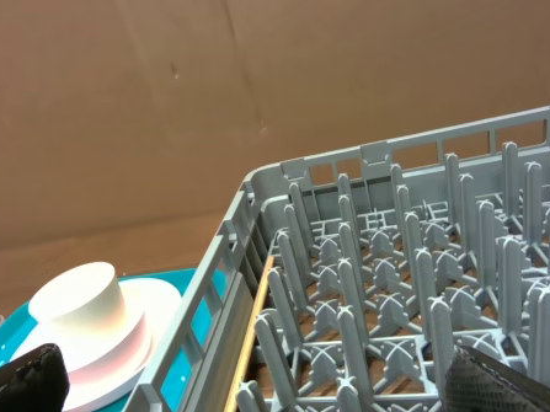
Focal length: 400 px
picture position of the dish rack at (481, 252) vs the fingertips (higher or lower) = Higher.
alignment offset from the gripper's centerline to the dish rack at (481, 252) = 0.182 m right, then 0.086 m down.
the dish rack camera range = 0.321 m.
